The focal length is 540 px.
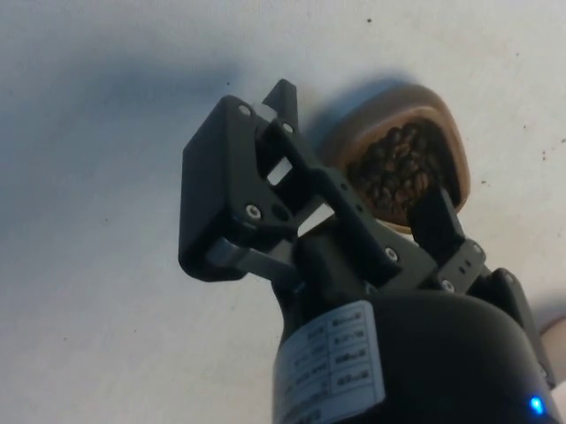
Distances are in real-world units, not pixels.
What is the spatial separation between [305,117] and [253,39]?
0.161ft

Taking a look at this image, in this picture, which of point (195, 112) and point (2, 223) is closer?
point (195, 112)

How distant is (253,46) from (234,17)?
16 millimetres

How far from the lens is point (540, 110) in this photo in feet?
0.958

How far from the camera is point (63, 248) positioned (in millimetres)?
307

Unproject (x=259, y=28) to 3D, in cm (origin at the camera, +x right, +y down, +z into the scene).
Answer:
(-1.1, -8.6, 24.0)

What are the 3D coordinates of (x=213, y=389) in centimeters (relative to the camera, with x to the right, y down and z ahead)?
(-5.6, 13.2, 42.4)

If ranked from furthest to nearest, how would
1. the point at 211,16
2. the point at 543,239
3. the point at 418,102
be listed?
the point at 543,239 → the point at 418,102 → the point at 211,16

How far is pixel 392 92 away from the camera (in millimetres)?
265

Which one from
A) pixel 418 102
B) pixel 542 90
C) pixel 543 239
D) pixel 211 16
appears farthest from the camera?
pixel 543 239

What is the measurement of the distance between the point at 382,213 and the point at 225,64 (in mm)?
121

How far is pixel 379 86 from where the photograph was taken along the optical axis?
0.268m

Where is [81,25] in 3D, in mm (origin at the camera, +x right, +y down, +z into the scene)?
(-86, -83, 228)

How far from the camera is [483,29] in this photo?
256mm

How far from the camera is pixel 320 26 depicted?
0.243 m

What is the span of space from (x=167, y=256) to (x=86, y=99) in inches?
4.29

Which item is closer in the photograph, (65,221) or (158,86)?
(158,86)

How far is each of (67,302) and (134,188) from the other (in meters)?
0.101

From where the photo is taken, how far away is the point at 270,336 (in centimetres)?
39.0

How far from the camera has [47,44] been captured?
0.232m

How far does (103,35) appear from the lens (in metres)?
0.233

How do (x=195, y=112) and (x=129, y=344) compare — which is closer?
(x=195, y=112)

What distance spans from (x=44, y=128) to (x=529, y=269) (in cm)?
32.2
